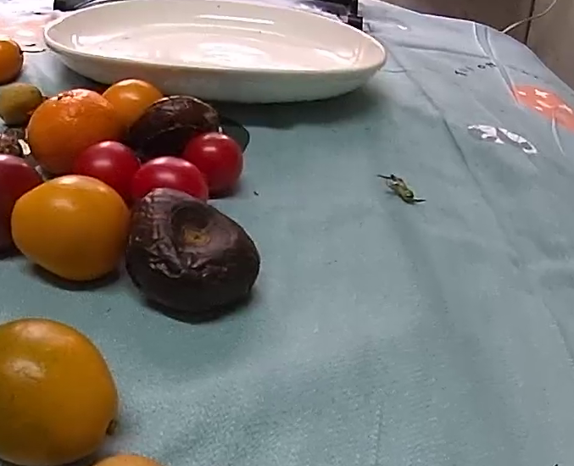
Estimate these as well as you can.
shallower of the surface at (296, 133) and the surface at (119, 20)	The surface at (296, 133)
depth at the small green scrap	0.263 meters
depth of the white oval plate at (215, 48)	0.422 meters
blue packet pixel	Can't see any blue packet
